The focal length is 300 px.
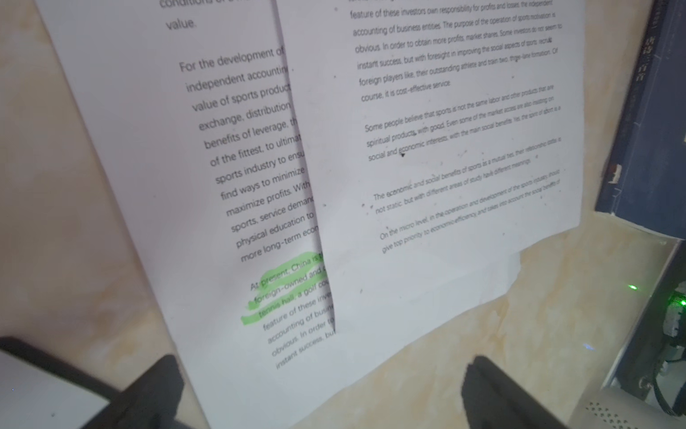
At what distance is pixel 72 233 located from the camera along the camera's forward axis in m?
0.09

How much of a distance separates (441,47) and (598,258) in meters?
0.24

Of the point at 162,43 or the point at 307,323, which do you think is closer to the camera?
the point at 162,43

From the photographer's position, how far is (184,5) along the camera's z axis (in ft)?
0.32

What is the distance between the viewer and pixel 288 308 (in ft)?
0.45

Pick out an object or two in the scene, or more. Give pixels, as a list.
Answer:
- dark blue booklet (683,96)

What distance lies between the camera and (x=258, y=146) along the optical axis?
0.12 meters

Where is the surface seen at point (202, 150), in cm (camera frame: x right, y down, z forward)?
(-5.3, -2.2, 10.7)

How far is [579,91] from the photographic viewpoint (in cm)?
21.8

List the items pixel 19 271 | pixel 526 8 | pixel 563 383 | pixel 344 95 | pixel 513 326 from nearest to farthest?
pixel 19 271 < pixel 344 95 < pixel 526 8 < pixel 513 326 < pixel 563 383

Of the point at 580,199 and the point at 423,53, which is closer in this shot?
the point at 423,53

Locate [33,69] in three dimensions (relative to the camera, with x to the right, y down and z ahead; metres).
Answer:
(-0.092, -0.040, 0.080)

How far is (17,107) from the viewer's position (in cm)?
8.0

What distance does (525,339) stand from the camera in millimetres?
242

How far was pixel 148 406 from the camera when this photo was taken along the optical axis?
0.248ft

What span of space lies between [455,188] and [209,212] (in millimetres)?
132

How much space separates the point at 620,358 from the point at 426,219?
12.76 inches

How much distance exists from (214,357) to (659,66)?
36.3 centimetres
